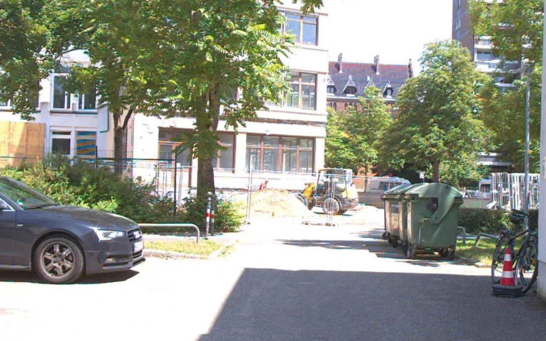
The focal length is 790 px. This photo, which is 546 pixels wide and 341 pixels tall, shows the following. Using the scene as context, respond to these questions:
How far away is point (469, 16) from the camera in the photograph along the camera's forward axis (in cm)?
2278

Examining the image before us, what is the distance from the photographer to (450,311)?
9.03 m

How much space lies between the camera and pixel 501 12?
22383mm

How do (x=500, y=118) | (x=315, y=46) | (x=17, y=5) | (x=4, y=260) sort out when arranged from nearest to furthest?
(x=4, y=260)
(x=17, y=5)
(x=500, y=118)
(x=315, y=46)

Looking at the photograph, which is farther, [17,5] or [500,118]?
[500,118]

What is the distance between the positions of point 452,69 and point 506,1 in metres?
40.0

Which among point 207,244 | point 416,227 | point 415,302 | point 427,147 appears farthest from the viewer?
point 427,147

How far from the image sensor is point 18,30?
70.3ft

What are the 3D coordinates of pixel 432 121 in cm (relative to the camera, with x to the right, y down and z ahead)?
(1287, -374, 6310)

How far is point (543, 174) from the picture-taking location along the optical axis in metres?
10.1

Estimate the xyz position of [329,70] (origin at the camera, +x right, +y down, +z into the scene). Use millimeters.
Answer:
(3898, -6574, 53992)

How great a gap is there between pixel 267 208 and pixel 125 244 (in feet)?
99.0

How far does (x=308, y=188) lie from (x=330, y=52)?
13.1 m

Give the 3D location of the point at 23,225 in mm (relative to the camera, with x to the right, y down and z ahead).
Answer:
(-3281, 692, 10624)

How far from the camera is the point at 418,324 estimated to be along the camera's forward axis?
322 inches

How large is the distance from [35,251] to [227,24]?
982cm

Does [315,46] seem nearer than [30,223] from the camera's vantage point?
No

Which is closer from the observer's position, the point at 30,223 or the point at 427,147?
the point at 30,223

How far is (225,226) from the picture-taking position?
2191 cm

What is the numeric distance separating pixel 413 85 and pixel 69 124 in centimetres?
2565

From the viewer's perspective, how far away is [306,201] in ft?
145

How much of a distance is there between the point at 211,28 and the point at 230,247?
228 inches

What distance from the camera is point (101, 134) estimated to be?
53493 mm
